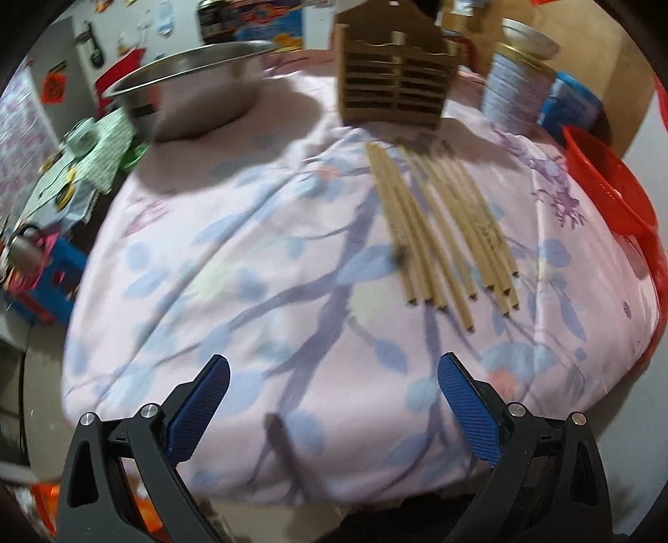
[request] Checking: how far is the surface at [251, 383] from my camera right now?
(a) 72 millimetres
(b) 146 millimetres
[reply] b
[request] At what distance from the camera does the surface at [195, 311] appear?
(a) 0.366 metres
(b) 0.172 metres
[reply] b
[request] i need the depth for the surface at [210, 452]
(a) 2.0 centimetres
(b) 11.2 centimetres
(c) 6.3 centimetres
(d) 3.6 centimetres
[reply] b
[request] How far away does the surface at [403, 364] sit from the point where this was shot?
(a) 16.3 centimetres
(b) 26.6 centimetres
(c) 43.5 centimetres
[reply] a
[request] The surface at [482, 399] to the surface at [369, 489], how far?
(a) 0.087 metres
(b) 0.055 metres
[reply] a
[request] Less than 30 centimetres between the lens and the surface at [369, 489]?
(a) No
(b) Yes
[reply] b
